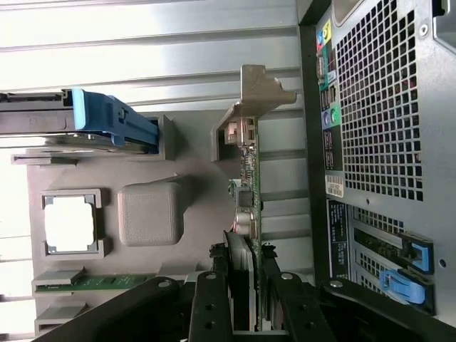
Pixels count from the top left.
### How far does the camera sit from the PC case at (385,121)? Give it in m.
That's 0.161 metres.

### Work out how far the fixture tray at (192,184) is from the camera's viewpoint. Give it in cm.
Approximately 27.0 centimetres.

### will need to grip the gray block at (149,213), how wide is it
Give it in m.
0.030 metres, roughly.

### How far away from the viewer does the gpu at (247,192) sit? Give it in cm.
Around 14.7 centimetres.

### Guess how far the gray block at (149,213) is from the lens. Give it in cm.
Depth: 13.0 centimetres.

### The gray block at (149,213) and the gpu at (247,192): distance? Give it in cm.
Close to 5.1 centimetres.

